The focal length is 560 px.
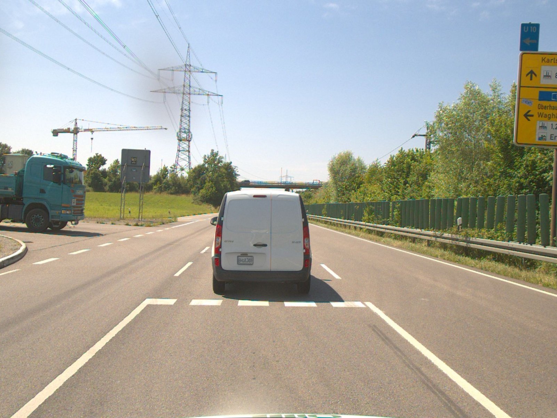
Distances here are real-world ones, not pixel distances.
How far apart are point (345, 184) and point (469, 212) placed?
38.9 metres

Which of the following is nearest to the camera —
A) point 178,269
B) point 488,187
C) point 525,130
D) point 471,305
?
point 471,305

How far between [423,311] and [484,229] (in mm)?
9528

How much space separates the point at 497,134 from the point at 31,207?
67.4 feet

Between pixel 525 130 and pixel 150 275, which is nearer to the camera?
pixel 150 275

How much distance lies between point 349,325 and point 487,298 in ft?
12.3

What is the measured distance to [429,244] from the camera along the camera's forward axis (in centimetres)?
2261

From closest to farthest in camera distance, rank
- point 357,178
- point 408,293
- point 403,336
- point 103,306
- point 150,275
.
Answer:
point 403,336
point 103,306
point 408,293
point 150,275
point 357,178

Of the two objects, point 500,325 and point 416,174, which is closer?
point 500,325

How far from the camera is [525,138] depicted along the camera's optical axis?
15800mm

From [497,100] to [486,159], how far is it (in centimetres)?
348

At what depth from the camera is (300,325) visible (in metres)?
7.28

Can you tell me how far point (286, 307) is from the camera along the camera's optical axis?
8.61 m

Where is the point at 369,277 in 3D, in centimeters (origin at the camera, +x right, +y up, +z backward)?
(201, -145, -1256)

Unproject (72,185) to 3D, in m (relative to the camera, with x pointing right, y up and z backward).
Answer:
(-9.52, 1.01, -25.78)

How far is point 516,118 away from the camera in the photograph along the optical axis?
15.7 meters

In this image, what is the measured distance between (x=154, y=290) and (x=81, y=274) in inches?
119

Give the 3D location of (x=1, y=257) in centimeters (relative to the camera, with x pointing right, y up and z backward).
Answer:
(-711, -119, -1427)

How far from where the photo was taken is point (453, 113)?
83.1 ft

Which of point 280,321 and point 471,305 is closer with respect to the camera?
point 280,321

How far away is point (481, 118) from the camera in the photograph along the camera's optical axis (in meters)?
24.7

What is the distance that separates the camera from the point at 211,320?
750cm

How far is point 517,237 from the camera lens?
15380 mm
